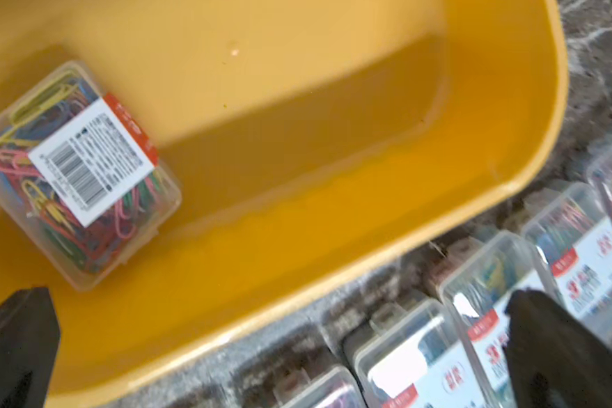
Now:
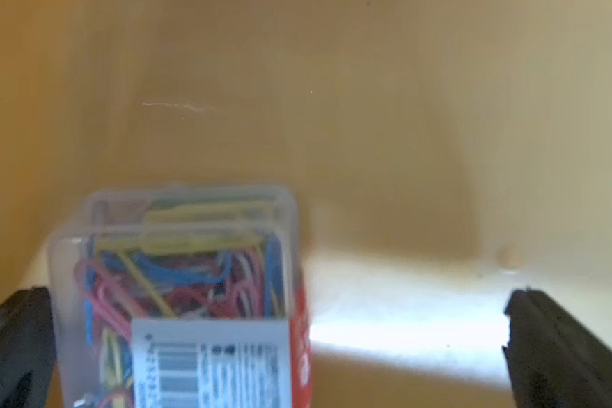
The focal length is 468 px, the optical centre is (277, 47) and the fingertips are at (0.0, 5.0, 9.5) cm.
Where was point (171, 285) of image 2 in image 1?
[41, 133]
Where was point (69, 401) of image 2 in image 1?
[21, 220]
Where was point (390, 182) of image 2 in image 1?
[157, 37]
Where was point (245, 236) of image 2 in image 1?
[66, 89]
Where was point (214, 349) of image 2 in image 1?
[77, 136]
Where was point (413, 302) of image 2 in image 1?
[194, 91]
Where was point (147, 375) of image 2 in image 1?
[53, 174]
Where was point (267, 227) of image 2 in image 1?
[74, 76]
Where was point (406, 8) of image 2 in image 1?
out of view
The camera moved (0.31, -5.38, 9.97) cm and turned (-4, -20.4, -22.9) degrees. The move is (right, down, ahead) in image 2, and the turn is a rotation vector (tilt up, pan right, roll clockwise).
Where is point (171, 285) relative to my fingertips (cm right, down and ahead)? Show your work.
Same point in image 1: (41, 133)
Lens distortion: small
Without the rotation = (41, 133) rotated by (4, 20.4, 22.9) degrees = (215, 36)
Shift in y = 36 - 285 = -249 px
Pixels from centre = 36 - 47 = -11 px
Depth = (focal length * move down - pixels from centre * move ahead) / shift = (468 * (-5.38) - (-11) * 9.97) / (-249) = (-2517.84 - (-109.67)) / (-249) = -2408.17 / (-249) = 9.7 cm
Right of the camera ≈ -2.2 cm
Down from the camera ≈ 4.6 cm
Offset = (right, down, depth) - fingertips = (-2.2, 4.6, 9.7) - (0.0, 5.0, 9.5) = (-2.2, -0.4, 0.2) cm
If I closed now, would that point be between the fingertips? maybe
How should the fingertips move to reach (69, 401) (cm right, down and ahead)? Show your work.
Same point in image 1: (21, 220)
Lens distortion: small
Without the rotation = (21, 220) rotated by (4, 20.4, 22.9) degrees = (175, 99)
Shift in y = 99 - 401 = -302 px
Pixels from centre = 99 - 47 = 52 px
Depth = (focal length * move down - pixels from centre * move ahead) / shift = (468 * (-5.38) - 52 * 9.97) / (-302) = (-2517.84 - 518.44) / (-302) = -3036.28 / (-302) = 10.1 cm
Right of the camera ≈ -4.5 cm
Down from the camera ≈ 7.2 cm
Offset = (right, down, depth) - fingertips = (-4.5, 7.2, 10.1) - (0.0, 5.0, 9.5) = (-4.5, 2.2, 0.6) cm
If I closed now, would that point be between the fingertips? no
